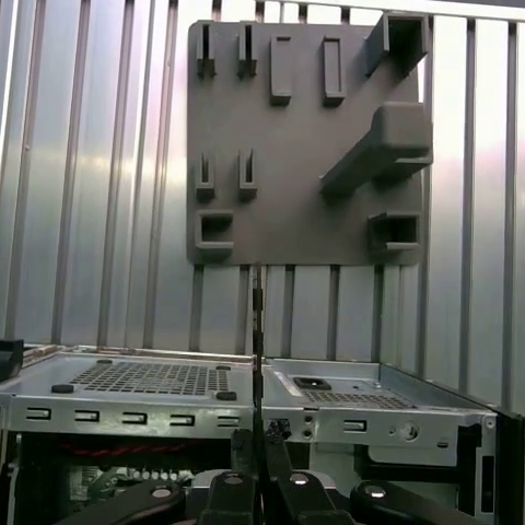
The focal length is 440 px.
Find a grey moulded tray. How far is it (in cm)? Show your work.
Position in the image: (310, 128)
Endpoints: (309, 24), (309, 264)
Apparent size = 264 - 24 = 240 px
Physical size: about 21.5 cm
Distance = focal length * physical size / apparent size = 440 * 21.5 / 240 = 39.4 cm
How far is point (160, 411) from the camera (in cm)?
20.1
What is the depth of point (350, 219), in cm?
37.7
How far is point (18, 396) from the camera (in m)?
0.200
